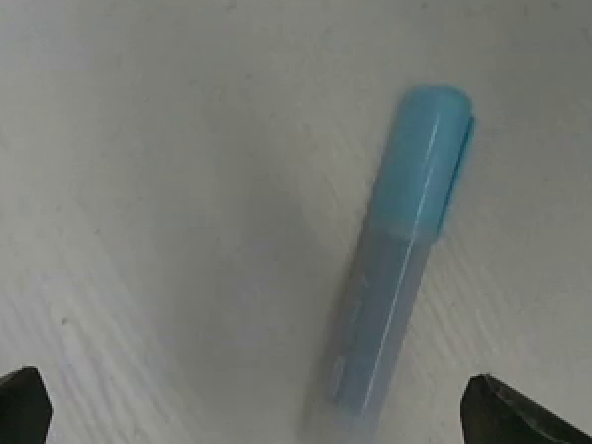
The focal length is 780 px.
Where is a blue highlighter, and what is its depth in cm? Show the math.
Position in the image: (425, 158)
Opposite edges: (353, 259), (418, 278)
Span in pixels = √((418 − 353)² + (278 − 259)²) = 68 px
Actual span ≈ 2.1 cm
Depth = focal length × actual span / span in pixels = 780 × 2.1 / 68 = 24.1 cm
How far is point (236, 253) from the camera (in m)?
0.245
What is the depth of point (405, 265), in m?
0.236
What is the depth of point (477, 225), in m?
0.245
